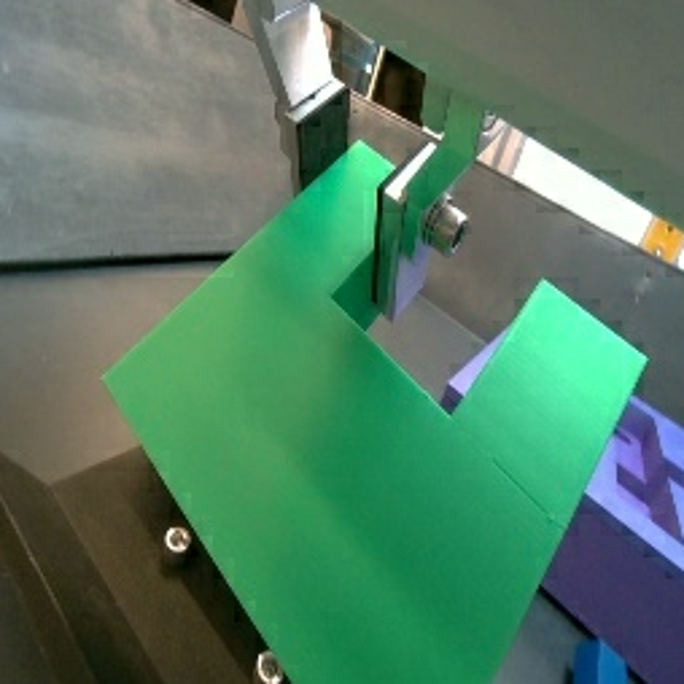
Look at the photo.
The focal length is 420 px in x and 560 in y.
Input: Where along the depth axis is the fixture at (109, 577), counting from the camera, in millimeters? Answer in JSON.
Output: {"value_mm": 144}
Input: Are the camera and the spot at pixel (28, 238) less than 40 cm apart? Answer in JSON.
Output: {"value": true}
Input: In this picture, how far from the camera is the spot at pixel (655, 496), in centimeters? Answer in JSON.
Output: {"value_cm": 28.3}
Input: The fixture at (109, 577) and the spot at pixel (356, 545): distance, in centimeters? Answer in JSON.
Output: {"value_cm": 10.5}
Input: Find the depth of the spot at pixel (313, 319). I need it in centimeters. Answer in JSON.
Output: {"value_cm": 11.3}
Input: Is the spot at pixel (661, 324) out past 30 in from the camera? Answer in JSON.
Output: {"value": false}
